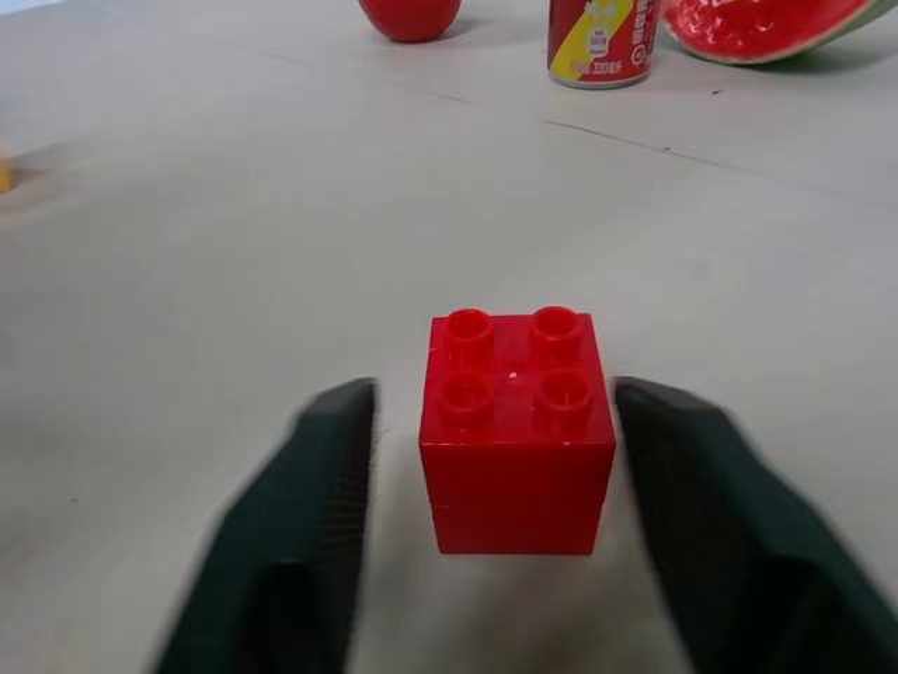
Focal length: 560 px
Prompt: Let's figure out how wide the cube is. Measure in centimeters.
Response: 3.1 centimeters.

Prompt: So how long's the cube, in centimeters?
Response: 4.6 centimeters.

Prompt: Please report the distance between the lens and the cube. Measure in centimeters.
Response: 8.9 centimeters.

